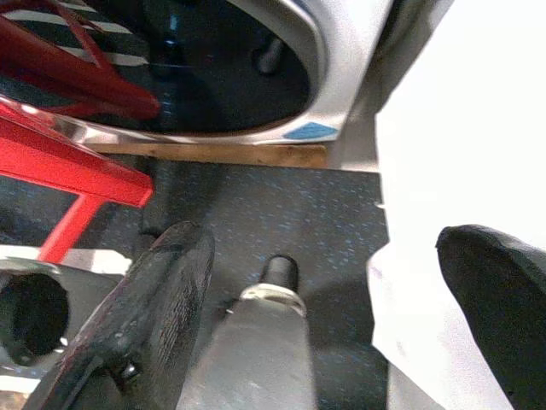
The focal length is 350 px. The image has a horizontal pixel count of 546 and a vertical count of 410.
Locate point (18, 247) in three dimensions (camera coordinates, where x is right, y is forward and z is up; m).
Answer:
(-0.528, 0.708, -0.091)

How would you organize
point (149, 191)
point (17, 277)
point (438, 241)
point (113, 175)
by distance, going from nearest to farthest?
point (438, 241), point (17, 277), point (113, 175), point (149, 191)

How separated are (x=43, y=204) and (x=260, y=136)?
47.4 cm

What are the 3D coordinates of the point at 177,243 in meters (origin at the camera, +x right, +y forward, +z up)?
(-0.021, 0.076, -0.009)

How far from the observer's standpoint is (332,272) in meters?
0.633

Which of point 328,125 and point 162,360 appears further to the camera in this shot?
point 328,125

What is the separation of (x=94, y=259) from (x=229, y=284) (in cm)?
27.6

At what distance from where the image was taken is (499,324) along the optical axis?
75mm

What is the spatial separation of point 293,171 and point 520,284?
1.949ft

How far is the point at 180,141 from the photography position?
0.725 meters

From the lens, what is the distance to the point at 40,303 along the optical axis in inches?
12.03

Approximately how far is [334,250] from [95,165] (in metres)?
0.431

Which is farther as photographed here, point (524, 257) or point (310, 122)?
point (310, 122)

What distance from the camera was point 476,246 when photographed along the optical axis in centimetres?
8.2

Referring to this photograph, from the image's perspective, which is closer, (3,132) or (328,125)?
(3,132)

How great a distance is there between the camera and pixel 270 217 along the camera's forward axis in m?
0.653

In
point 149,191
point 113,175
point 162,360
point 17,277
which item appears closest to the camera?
point 162,360

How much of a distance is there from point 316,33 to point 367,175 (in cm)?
40.9

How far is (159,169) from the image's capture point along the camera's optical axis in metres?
0.688

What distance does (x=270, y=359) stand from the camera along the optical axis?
0.562ft

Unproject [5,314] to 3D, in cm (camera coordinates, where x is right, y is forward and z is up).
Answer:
(-21.2, 27.2, -8.8)

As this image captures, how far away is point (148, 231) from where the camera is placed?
0.676 metres

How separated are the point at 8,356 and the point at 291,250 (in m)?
0.446
